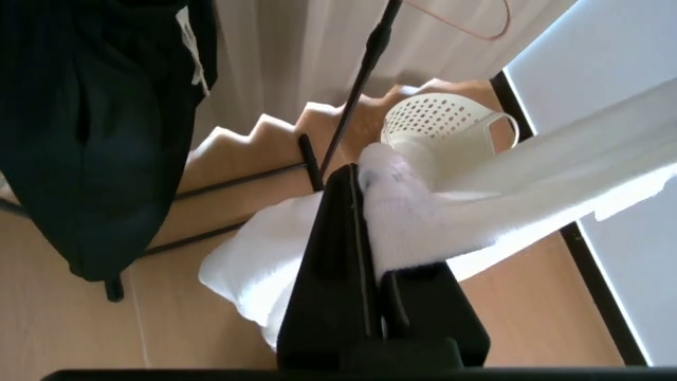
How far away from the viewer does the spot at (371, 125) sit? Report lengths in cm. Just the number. 151.9
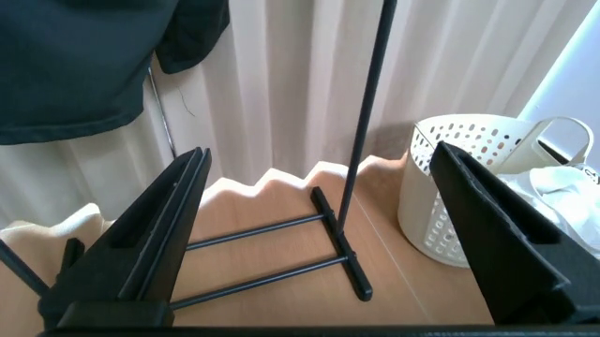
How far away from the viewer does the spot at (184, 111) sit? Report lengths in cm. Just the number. 81.2
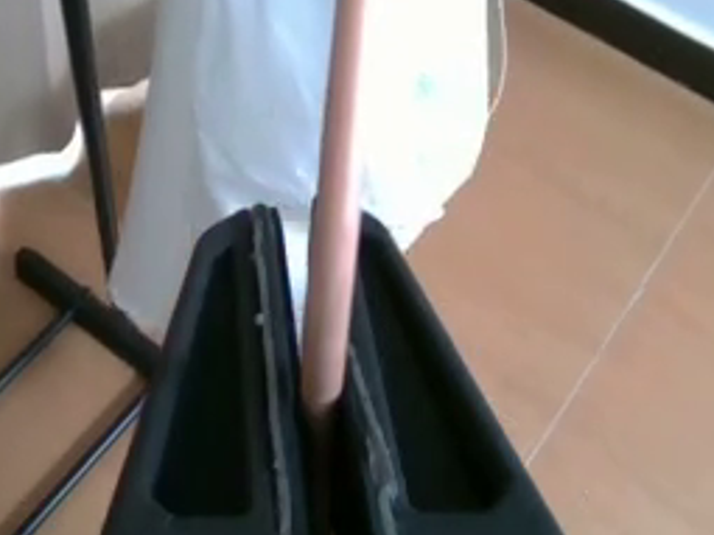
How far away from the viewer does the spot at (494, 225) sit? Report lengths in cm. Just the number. 142.5
